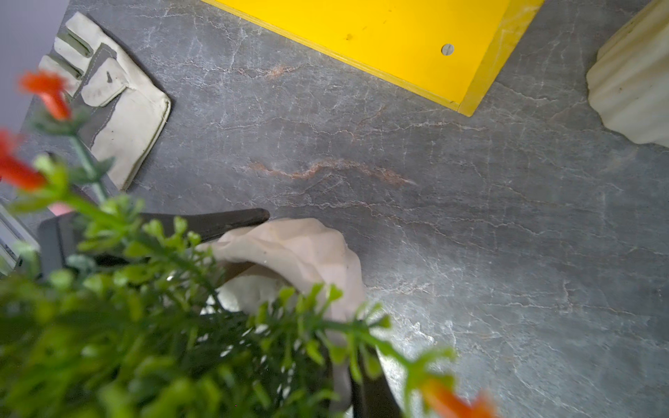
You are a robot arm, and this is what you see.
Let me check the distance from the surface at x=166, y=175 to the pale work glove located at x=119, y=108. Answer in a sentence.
The actual distance between the surface at x=166, y=175 and the pale work glove located at x=119, y=108 is close to 11.6 cm.
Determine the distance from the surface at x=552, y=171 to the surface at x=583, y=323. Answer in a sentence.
The straight-line distance between the surface at x=552, y=171 and the surface at x=583, y=323 is 10.4 cm.
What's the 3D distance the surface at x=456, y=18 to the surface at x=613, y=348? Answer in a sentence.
The direct distance between the surface at x=456, y=18 and the surface at x=613, y=348 works out to 25.7 cm.
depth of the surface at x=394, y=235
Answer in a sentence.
From the look of it, the surface at x=394, y=235 is 20.7 cm from the camera.
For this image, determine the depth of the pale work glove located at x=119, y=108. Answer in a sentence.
The pale work glove located at x=119, y=108 is at a depth of 30.4 cm.
